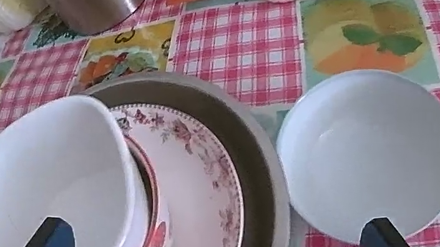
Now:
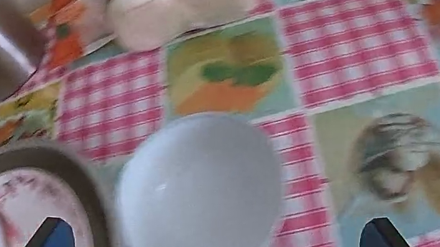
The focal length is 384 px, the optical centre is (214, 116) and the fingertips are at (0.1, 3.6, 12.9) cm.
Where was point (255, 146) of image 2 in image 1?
[432, 111]
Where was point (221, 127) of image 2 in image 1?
[395, 87]
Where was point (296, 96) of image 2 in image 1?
out of view
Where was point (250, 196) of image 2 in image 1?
[423, 161]
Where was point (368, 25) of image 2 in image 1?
out of view
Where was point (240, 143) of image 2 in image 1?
[415, 106]
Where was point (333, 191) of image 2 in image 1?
out of view
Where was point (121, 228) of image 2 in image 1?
[284, 180]
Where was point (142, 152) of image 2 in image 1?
[305, 102]
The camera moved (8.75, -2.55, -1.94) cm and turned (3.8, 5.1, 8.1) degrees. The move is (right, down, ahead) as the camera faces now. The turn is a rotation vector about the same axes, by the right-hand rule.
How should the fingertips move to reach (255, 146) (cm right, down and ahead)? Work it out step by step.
Match in image 1: (432, 111)
Lens distortion: too large to triangulate
Estimated depth ≈ 24.8 cm
Right of the camera = (x - centre x) * depth / focal length = (255 - 214) * 24.8 / 384 = 2.6 cm
Down from the camera = (y - centre y) * depth / focal length = (146 - 116) * 24.8 / 384 = 1.9 cm
Offset = (right, down, depth) - fingertips = (2.6, 1.9, 24.8) - (0.1, 3.6, 12.9) = (2.5, -1.7, 11.9) cm
Would closing now pinch that exact spot? no
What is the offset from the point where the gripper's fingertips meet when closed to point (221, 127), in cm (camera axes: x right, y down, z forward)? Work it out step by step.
Match in image 1: (395, 87)
Lens distortion: too large to triangulate
Estimated depth ≈ 26.3 cm
Right of the camera = (x - centre x) * depth / focal length = (221 - 214) * 26.3 / 384 = 0.5 cm
Down from the camera = (y - centre y) * depth / focal length = (127 - 116) * 26.3 / 384 = 0.8 cm
Offset = (right, down, depth) - fingertips = (0.5, 0.8, 26.3) - (0.1, 3.6, 12.9) = (0.4, -2.8, 13.4) cm
Would closing now pinch that exact spot? no
